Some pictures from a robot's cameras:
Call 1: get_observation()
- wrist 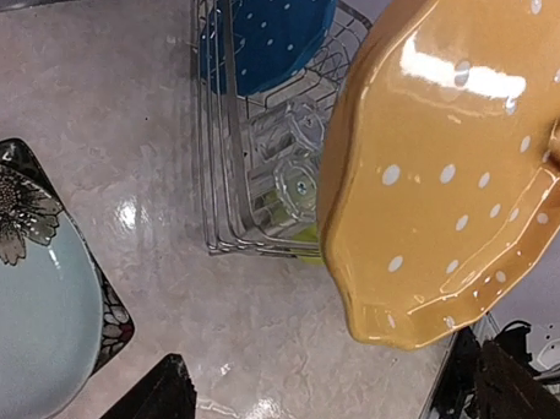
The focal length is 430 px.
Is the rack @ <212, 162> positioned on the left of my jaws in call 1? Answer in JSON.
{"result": true}
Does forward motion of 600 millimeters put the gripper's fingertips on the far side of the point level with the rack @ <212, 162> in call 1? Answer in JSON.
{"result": true}
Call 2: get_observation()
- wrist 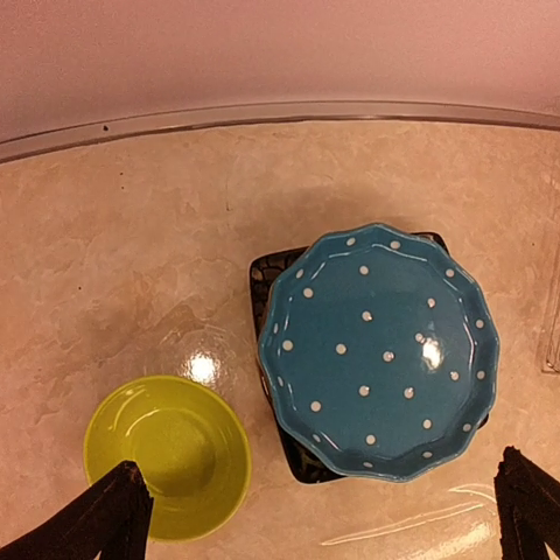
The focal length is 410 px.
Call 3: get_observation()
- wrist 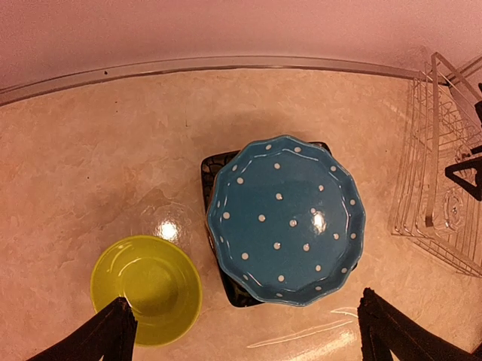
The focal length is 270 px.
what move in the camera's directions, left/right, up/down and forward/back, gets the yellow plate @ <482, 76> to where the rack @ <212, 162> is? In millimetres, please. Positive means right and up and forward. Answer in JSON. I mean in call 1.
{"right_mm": -184, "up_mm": -33, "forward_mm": 323}
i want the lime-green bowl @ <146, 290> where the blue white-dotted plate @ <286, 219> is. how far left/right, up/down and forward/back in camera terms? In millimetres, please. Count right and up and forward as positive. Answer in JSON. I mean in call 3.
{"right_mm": 157, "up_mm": 78, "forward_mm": 35}
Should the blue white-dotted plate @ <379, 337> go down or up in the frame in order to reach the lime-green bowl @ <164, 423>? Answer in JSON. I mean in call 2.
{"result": "down"}
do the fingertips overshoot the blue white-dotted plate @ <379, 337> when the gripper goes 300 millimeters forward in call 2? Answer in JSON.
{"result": true}
